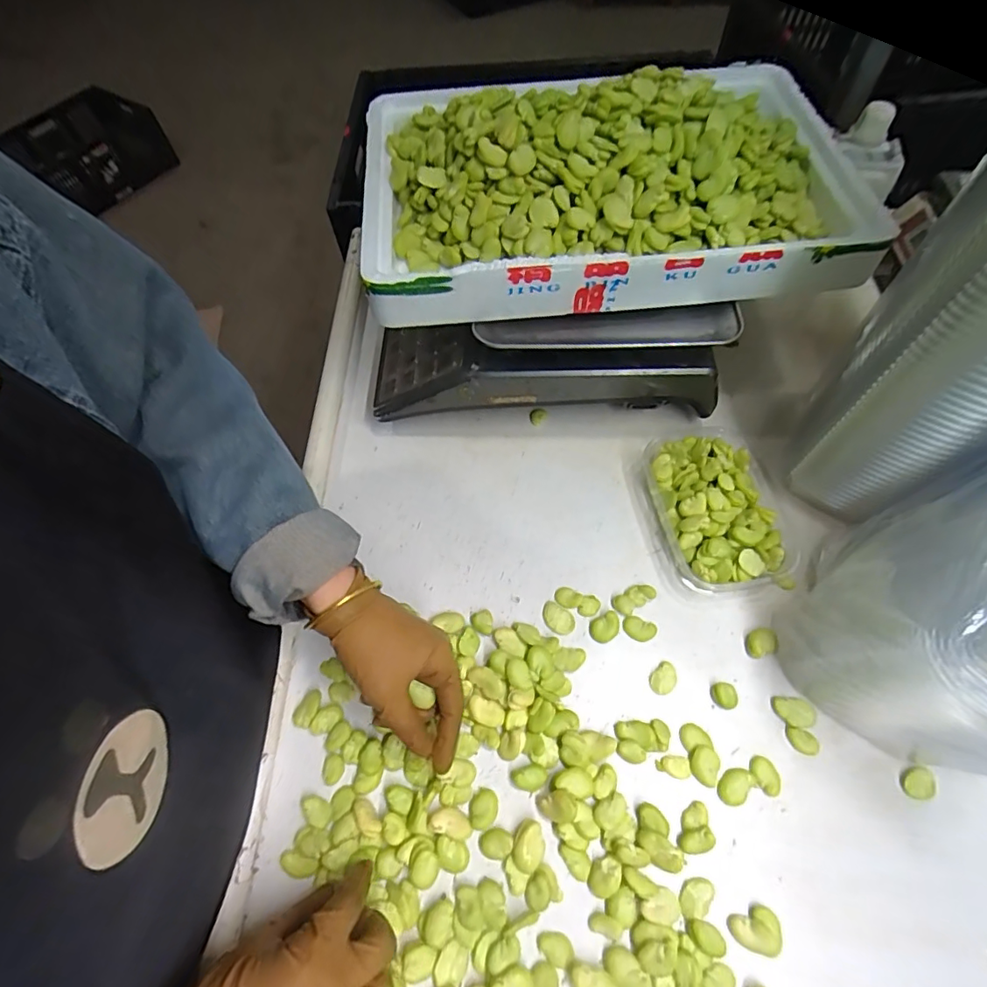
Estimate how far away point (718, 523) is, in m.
0.47
